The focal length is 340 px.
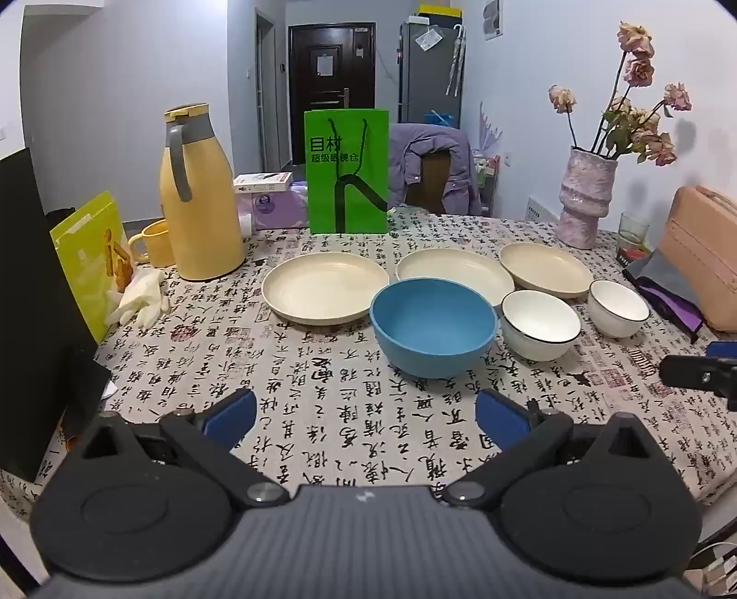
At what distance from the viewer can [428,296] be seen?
18.14 inches

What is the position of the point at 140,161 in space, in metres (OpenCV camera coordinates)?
(-2.106, -1.352, 2.489)

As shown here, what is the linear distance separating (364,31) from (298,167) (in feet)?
7.39

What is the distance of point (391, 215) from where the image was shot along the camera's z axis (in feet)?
2.81

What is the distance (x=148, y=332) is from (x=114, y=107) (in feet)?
10.58

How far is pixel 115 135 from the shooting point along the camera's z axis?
230.4 cm

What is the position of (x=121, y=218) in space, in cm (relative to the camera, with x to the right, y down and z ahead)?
(-248.9, -90.2, 277.4)

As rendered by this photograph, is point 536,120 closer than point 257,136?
Yes

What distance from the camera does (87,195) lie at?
2.59 metres

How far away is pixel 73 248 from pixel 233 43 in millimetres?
2858

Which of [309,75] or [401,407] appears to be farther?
[309,75]

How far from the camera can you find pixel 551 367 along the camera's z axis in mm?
419

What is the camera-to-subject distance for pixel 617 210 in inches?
37.32

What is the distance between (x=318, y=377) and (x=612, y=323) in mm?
440

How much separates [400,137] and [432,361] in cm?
120.9

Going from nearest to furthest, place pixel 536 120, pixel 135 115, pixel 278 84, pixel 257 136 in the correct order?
pixel 536 120, pixel 135 115, pixel 257 136, pixel 278 84

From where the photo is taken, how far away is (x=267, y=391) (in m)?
0.39

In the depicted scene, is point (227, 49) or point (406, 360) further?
point (227, 49)

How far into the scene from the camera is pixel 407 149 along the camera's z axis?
51.19 inches

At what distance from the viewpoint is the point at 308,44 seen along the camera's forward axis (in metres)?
3.74

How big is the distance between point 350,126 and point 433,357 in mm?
518

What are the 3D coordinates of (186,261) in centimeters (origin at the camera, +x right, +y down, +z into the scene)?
(-33.0, -8.3, 57.0)

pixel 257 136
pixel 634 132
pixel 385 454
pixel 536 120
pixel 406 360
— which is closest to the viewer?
pixel 385 454
